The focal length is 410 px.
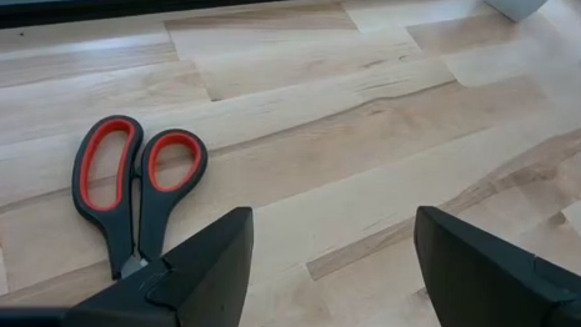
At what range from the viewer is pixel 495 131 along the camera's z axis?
359 millimetres

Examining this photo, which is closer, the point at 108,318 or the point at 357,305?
the point at 108,318

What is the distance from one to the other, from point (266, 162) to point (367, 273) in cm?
9.9

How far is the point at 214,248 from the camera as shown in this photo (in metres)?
0.079

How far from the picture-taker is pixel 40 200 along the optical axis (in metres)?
0.229

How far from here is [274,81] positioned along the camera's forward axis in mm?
320

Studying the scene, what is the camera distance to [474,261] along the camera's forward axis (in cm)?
7.7

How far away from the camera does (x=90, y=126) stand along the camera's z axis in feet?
0.851

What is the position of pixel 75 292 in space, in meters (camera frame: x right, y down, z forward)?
(-0.110, 0.066, 0.211)

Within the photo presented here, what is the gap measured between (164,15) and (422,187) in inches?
9.65

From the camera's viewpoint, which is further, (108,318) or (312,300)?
(312,300)

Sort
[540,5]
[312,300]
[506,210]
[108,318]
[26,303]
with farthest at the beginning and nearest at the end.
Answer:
[540,5], [506,210], [312,300], [26,303], [108,318]

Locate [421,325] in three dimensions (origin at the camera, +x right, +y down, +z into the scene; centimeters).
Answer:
(8.1, 9.9, 24.9)

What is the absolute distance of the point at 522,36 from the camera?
0.458 metres

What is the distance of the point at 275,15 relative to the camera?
0.360 metres

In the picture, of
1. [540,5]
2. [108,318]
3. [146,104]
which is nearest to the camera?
[108,318]

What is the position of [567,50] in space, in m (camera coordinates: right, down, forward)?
(0.332, -0.135, 0.467)

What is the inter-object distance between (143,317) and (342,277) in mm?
216

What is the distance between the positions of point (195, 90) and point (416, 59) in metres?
0.215

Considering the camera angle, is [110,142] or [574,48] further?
[574,48]

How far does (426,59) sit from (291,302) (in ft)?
0.888

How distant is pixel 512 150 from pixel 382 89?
0.422ft

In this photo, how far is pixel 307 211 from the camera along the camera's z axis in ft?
0.884
